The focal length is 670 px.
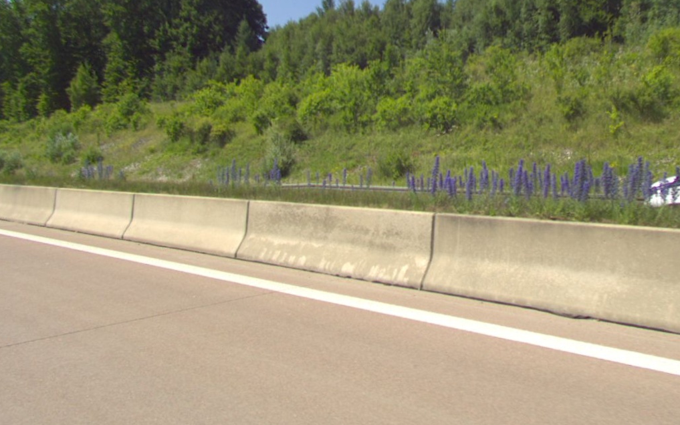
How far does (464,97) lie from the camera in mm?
42418

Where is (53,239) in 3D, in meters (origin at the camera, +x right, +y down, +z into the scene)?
(-5.18, 0.45, 12.86)

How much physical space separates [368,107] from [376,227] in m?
43.3

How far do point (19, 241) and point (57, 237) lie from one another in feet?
2.77

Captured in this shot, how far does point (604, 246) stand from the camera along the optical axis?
5938 mm

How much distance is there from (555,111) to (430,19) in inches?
1578

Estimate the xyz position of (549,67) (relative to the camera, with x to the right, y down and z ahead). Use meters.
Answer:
(15.64, -10.46, 47.65)

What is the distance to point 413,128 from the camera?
4618 cm

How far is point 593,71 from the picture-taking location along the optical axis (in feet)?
143

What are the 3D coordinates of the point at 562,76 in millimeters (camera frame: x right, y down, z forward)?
(13864, -8164, 39846)

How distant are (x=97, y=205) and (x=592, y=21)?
59.0m

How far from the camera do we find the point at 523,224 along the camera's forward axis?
6.54m

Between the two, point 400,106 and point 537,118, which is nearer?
point 537,118

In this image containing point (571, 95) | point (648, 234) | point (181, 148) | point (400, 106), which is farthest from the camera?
point (181, 148)

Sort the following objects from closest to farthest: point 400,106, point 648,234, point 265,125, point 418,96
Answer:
point 648,234
point 400,106
point 418,96
point 265,125

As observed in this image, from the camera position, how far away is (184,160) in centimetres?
6228

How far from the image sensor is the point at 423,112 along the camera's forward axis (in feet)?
147

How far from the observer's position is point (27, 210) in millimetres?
16116

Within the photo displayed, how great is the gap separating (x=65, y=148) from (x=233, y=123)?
25230 mm

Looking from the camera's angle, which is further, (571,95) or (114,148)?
(114,148)

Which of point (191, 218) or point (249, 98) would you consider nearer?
point (191, 218)

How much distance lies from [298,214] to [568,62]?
40898 mm

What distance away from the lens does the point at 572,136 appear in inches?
1397
